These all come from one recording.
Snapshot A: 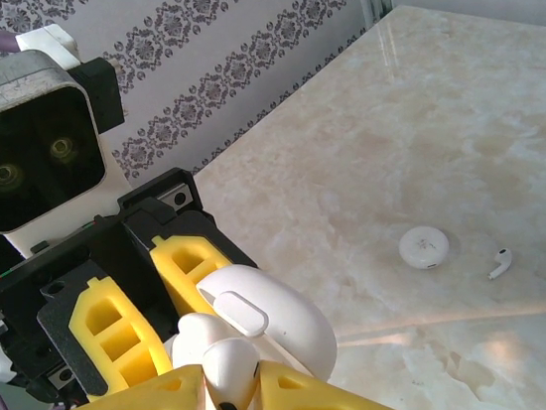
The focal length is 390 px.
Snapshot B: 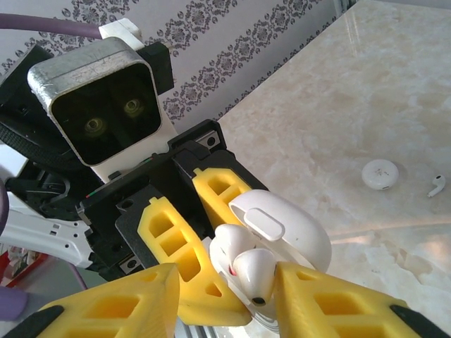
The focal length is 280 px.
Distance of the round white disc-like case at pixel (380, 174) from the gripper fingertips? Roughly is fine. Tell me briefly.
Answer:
39 centimetres away.
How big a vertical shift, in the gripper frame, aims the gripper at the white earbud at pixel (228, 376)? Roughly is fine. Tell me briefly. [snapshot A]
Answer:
Moving 1 centimetre up aligns it.
